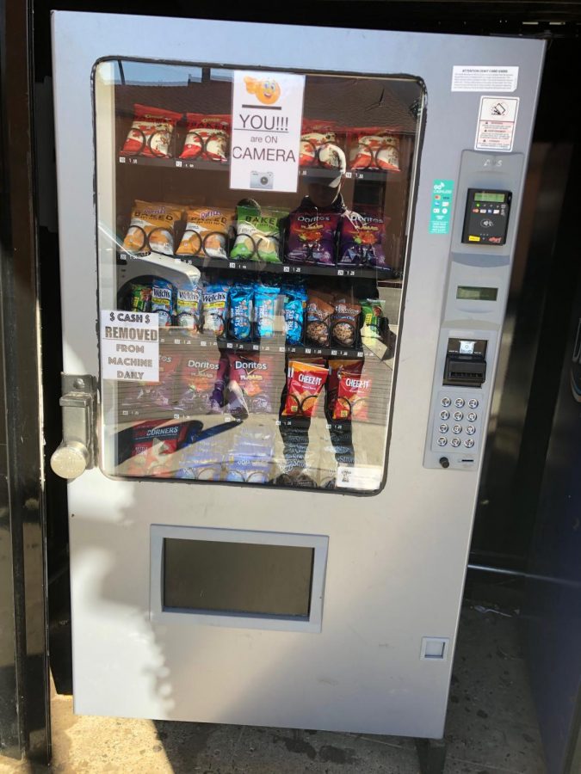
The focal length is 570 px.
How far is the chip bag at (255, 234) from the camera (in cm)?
170.0
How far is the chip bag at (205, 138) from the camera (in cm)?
158.3
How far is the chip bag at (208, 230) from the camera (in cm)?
168.2
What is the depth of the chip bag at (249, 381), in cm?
185.4
